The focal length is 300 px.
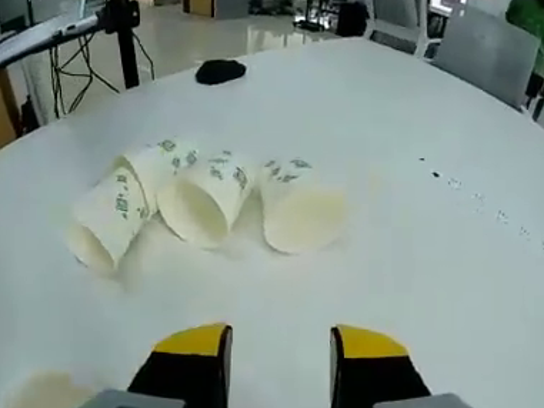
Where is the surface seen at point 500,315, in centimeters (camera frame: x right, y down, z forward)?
(22.6, 11.8, 22.1)

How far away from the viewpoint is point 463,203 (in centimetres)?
33.5

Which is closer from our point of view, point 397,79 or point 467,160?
point 467,160

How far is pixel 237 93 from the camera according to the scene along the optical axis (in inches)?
19.63

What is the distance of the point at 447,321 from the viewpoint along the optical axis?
22.3cm

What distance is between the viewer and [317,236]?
267mm

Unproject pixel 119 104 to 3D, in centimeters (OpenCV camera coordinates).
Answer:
(-27.1, -17.0, 46.0)

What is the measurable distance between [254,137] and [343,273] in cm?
22.6

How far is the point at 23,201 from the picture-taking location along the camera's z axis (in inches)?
11.29

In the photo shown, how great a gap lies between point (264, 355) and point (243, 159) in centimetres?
17.4

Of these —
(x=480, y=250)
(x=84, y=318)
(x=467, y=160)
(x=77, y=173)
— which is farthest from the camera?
(x=467, y=160)

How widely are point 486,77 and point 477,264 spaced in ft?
3.963

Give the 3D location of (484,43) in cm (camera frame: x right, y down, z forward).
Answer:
(95.7, -70.0, 94.9)

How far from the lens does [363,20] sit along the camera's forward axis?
2916 millimetres

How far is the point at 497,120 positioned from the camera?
537mm

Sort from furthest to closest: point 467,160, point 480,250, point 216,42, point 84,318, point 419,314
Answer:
1. point 216,42
2. point 467,160
3. point 480,250
4. point 419,314
5. point 84,318

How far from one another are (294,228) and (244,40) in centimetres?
339.4

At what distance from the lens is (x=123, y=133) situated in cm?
39.5

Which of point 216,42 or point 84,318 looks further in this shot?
point 216,42

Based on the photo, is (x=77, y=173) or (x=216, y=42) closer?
(x=77, y=173)

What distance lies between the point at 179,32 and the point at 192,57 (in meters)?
1.184

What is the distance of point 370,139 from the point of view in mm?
421

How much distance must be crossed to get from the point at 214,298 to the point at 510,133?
0.678 m
